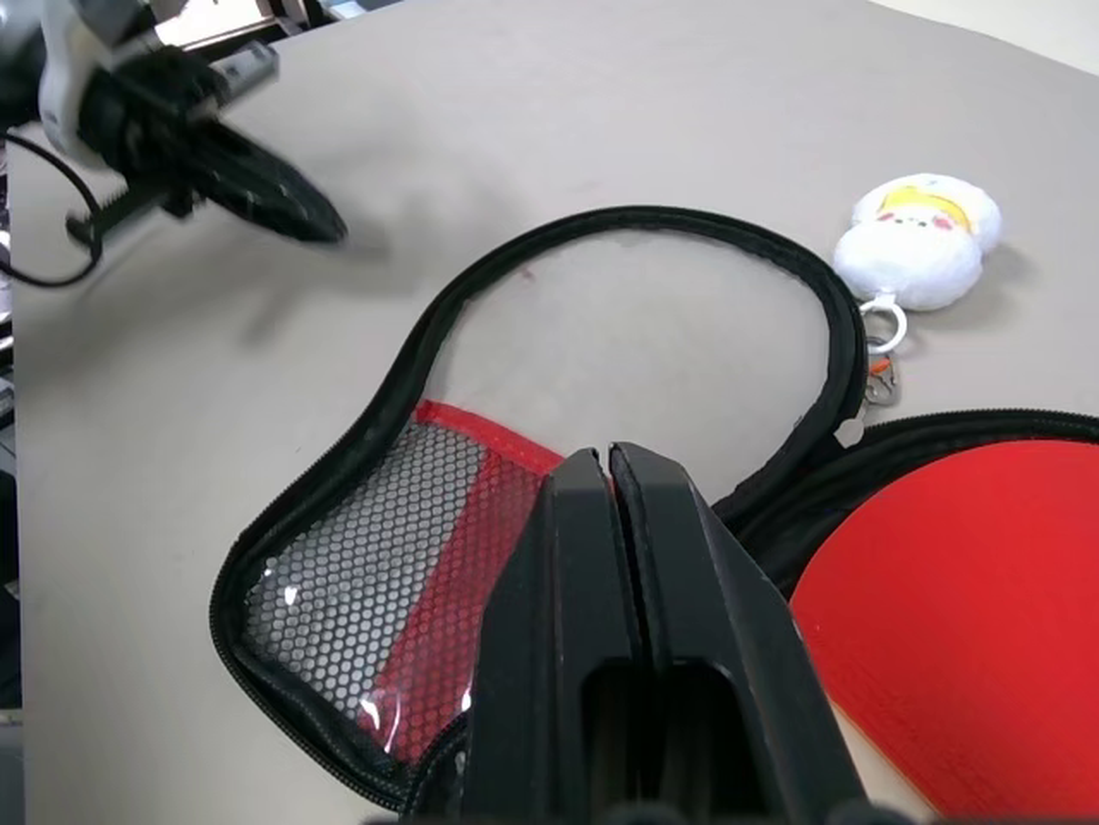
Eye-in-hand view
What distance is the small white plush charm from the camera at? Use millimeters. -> 259mm
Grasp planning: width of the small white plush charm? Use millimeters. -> 55mm
